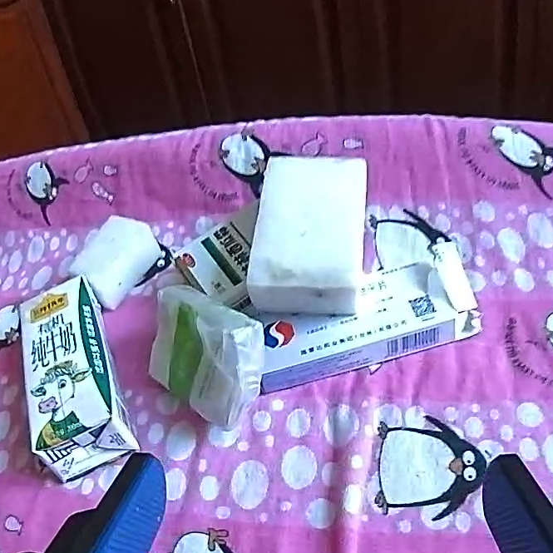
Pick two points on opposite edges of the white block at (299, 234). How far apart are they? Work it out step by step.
Real size ≈ 5.8 cm
Edges: (254, 233), (363, 237)
Apparent size = √((363 − 254)² + (237 − 233)²) = 109 px
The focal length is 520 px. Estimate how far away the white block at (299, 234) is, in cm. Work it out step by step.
Depth = focal length × real size ÷ apparent size = 520 × 5.8 ÷ 109 = 27.7 cm
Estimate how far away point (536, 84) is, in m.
1.034
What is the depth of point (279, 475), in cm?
23.8
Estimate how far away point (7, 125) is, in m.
1.000
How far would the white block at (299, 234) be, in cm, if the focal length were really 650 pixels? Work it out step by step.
Depth = focal length × real size ÷ apparent size = 650 × 5.8 ÷ 109 = 34.6 cm
